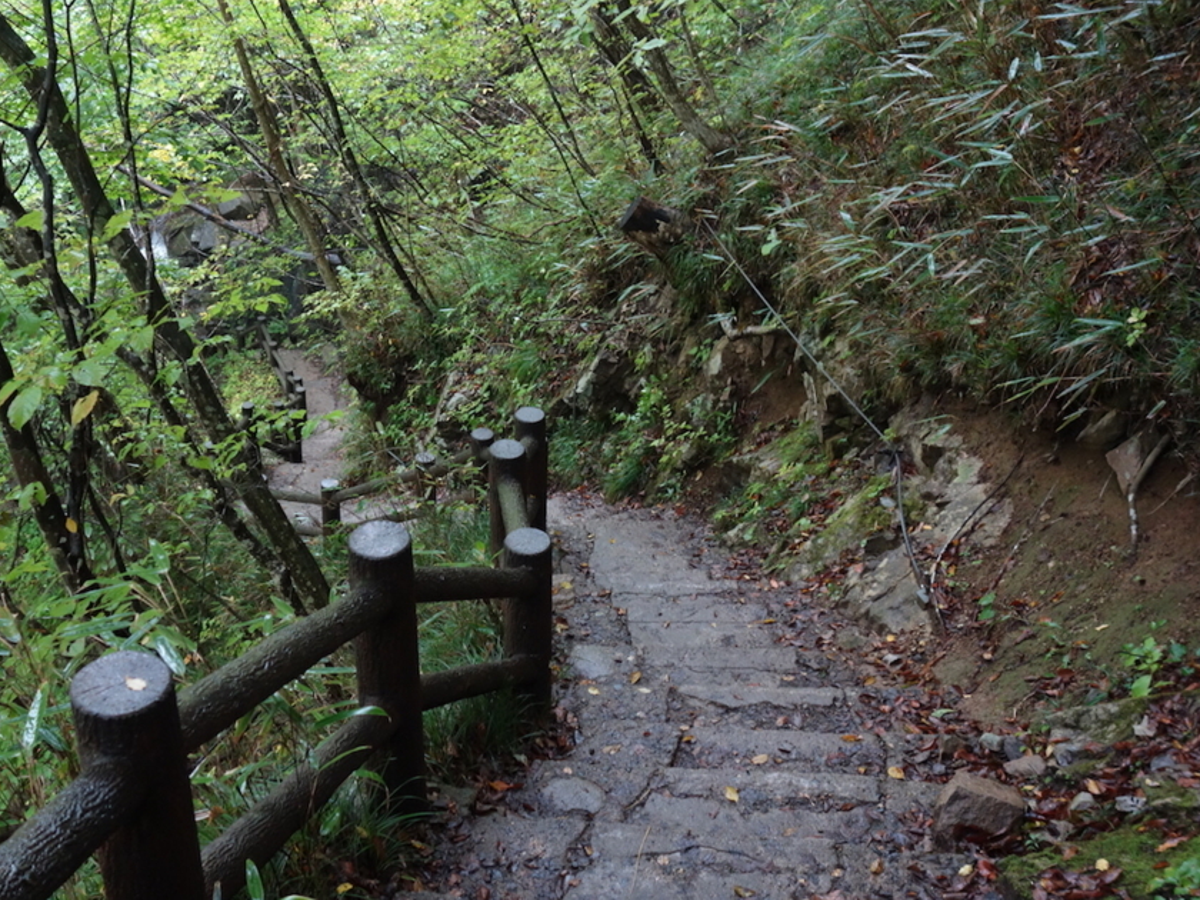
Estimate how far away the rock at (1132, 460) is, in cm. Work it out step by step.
Opposite edges: (1154, 428), (1118, 487)
Physical span ≈ 29.4 cm
Span in pixels = √((1154 − 1118)² + (487 − 428)²) = 69 px
Focal length ≈ 880 px
Distance from the camera = focal length × physical span ÷ span in pixels = 880 × 29.4 ÷ 69 = 375.0 cm
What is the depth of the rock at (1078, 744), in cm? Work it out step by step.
Opposite edges: (1049, 746), (1108, 746)
Physical span ≈ 20.6 cm
Span in pixels = 1108 − 1049 = 59 px
Distance from the camera = focal length × physical span ÷ span in pixels = 880 × 20.6 ÷ 59 = 307.3 cm
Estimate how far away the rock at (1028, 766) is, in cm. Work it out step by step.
Opposite edges: (1004, 770), (1047, 763)
Physical span ≈ 15.2 cm
Span in pixels = √((1047 − 1004)² + (770 − 763)²) = 44 px
Distance from the camera = focal length × physical span ÷ span in pixels = 880 × 15.2 ÷ 44 = 304.0 cm
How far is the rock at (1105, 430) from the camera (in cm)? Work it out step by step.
Opposite edges: (1080, 445), (1128, 416)
Physical span ≈ 25.0 cm
Span in pixels = √((1128 − 1080)² + (445 − 416)²) = 56 px
Distance from the camera = focal length × physical span ÷ span in pixels = 880 × 25.0 ÷ 56 = 392.9 cm
